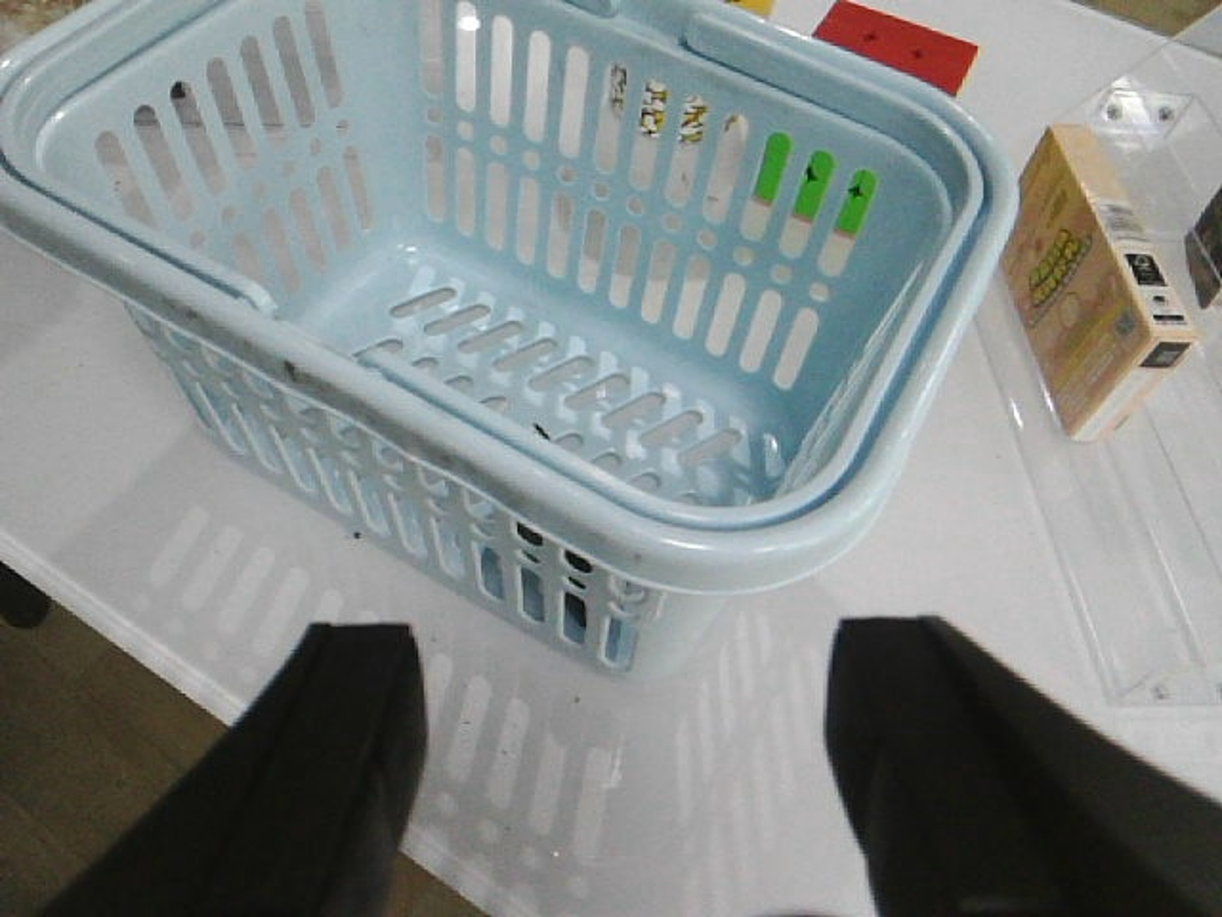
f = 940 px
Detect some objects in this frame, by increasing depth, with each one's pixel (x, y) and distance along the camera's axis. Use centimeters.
1. orange cardboard box: [1104, 323]; 46.5 cm
2. clear plastic tray: [1133, 518]; 47.9 cm
3. light blue plastic basket: [610, 321]; 49.7 cm
4. red box: [942, 60]; 53.8 cm

